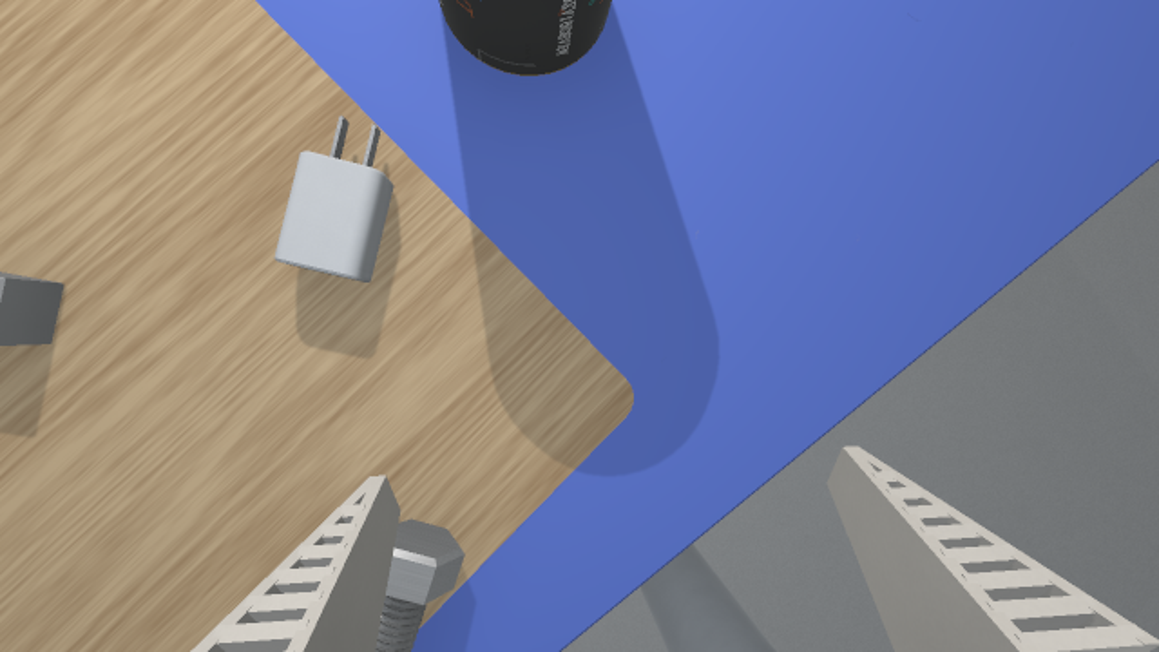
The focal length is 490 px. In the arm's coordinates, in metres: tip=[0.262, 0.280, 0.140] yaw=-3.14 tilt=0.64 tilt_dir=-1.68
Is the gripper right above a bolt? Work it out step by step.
Bolt: at (415, 580)
Where the gripper would land if lowered vertically: (575, 410)
Offset right in the image ≈ -0.065 m
Offset up in the image ≈ -0.053 m
Image right, in the arm's axes = (cos(yaw), sin(yaw)) = (cos(-3.14), sin(-3.14)) = (-1.000, -0.002)
Image up, in the arm's axes = (-sin(yaw), cos(yaw)) = (0.002, -1.000)
Move = offset right × image right + offset up × image up = -0.065 × (-1.000, -0.002) + (-0.053) × (0.002, -1.000) = (0.065, 0.053) m
Target = tip + move = (0.262, 0.280) + (0.065, 0.053) = (0.327, 0.333) m
Length of the move = √(0.065² + 0.053²) = 0.084 m
Lined up (within 0.02 m)? 0.084 ≥ 0.02, so no
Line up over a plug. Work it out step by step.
Plug: at (335, 212)
Where the gripper would land if lowered vertically: (575, 410)
Offset right in the image ≈ -0.089 m
Offset up in the image ≈ 0.085 m
Image right, in the arm's axes = (cos(yaw), sin(yaw)) = (cos(-3.14), sin(-3.14)) = (-1.000, -0.002)
Image up, in the arm's axes = (-sin(yaw), cos(yaw)) = (0.002, -1.000)
Move = offset right × image right + offset up × image up = -0.089 × (-1.000, -0.002) + 0.085 × (0.002, -1.000) = (0.089, -0.085) m
Target = tip + move = (0.262, 0.280) + (0.089, -0.085) = (0.351, 0.195) m
Length of the move = √(0.089² + (-0.085)²) = 0.123 m
Lined up before moving (within 0.02 m)? 0.123 ≥ 0.02, so no
